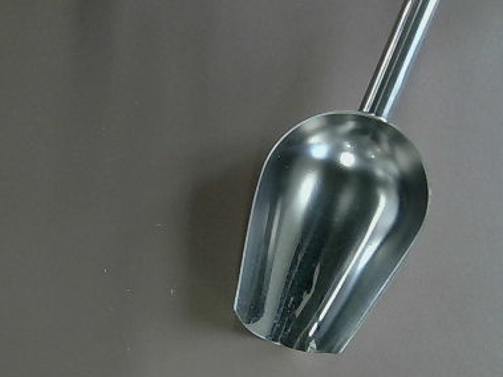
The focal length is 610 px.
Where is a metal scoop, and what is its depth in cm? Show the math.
Pixel: (341, 195)
Edges: (293, 127), (424, 171)
Size in pixels = √((424 − 293)² + (171 − 127)²) = 138 px
True size ≈ 7.8 cm
Depth = focal length × true size / size in pixels = 610 × 7.8 / 138 = 34.5 cm
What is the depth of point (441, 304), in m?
0.39
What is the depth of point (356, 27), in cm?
39.3
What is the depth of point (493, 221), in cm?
39.2
